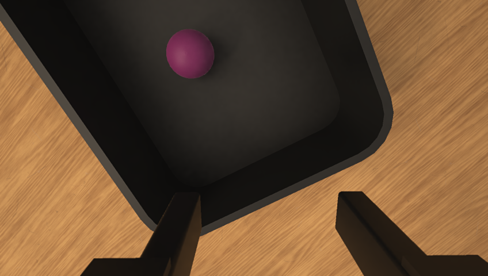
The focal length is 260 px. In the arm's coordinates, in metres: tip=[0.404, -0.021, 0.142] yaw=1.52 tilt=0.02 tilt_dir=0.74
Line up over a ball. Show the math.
Ball: pixel (190, 53)
Going straight down, the gripper lands at: (252, 134)
Gap right in the picture: about -0.054 m
Gap up in the picture: about 0.080 m
Picture right, in the arm's axes = (cos(yaw), sin(yaw)) = (cos(1.52), sin(1.52)) = (0.051, 0.999)
Picture up, in the arm's axes = (-sin(yaw), cos(yaw)) = (-0.999, 0.051)
Move = gap right * picture right + gap up * picture up = -0.054 * (0.051, 0.999) + 0.080 * (-0.999, 0.051) = (-0.083, -0.050) m
Goal = tip + move = (0.404, -0.021) + (-0.083, -0.050) = (0.321, -0.071) m
Length of the move = sqrt((-0.083)^2 + (-0.050)^2) = 0.097 m
Lined up before the move (within 0.02 m)? 0.097 >= 0.02, so no
